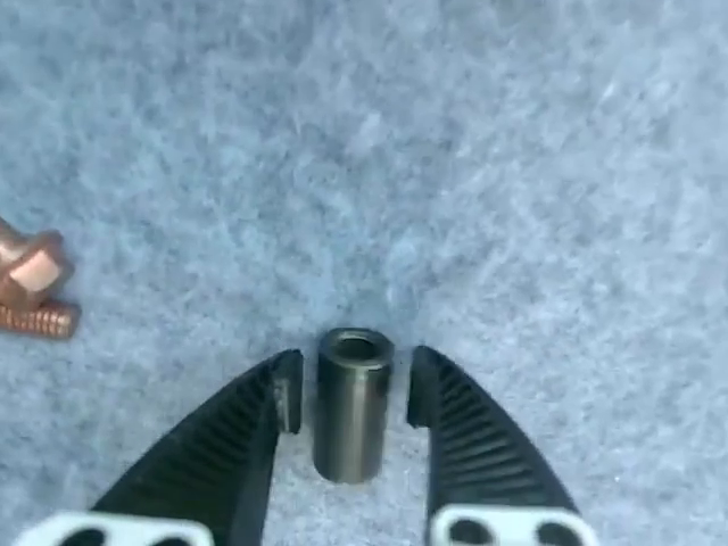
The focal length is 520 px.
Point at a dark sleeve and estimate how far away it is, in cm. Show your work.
Location: (353, 416)
Edges: (345, 482), (358, 328)
Span in pixels = sqrt((358 - 345)^2 + (482 - 328)^2) = 155 px
Actual span: about 3.4 cm
Depth = focal length * actual span / span in pixels = 520 * 3.4 / 155 = 11.4 cm
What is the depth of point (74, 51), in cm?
9.7
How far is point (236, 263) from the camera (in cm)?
11.3
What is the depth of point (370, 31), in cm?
9.9
